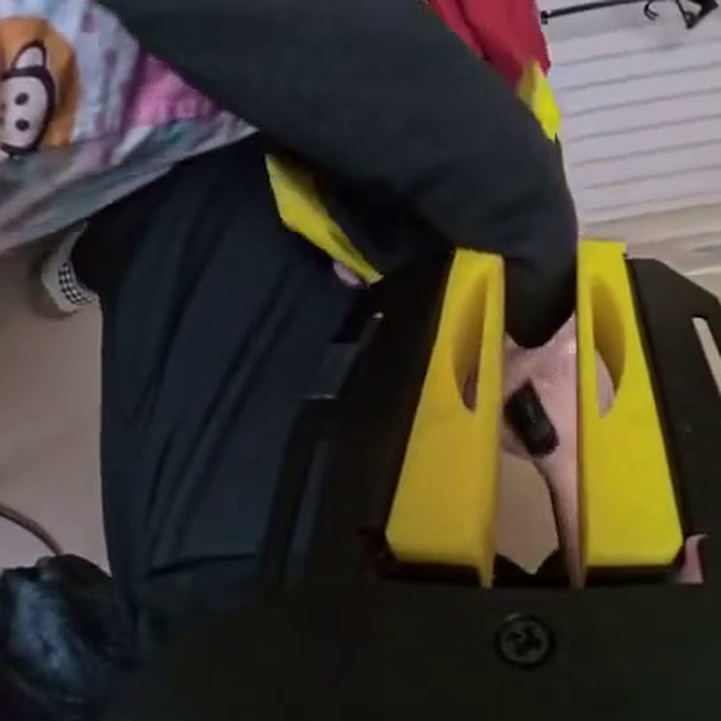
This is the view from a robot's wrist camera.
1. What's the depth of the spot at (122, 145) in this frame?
~0.25 m
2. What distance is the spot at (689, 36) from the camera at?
~1.53 m
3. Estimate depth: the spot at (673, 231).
~1.92 m
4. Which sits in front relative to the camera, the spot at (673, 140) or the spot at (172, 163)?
the spot at (172, 163)
